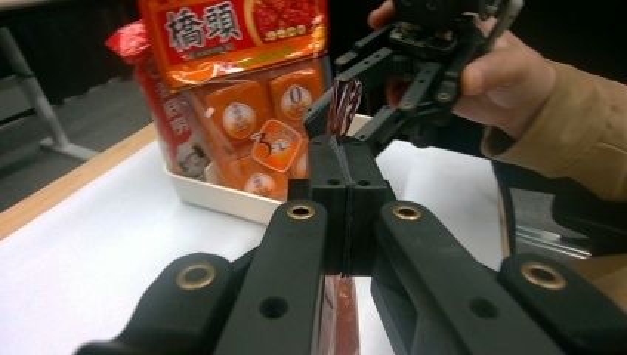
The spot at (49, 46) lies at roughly 183.2 cm from the camera.
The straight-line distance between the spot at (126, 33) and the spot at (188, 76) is 6.1 cm.
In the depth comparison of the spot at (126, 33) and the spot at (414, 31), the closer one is the spot at (414, 31).
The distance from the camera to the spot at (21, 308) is 28.5 cm.
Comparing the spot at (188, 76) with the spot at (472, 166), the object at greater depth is the spot at (472, 166).
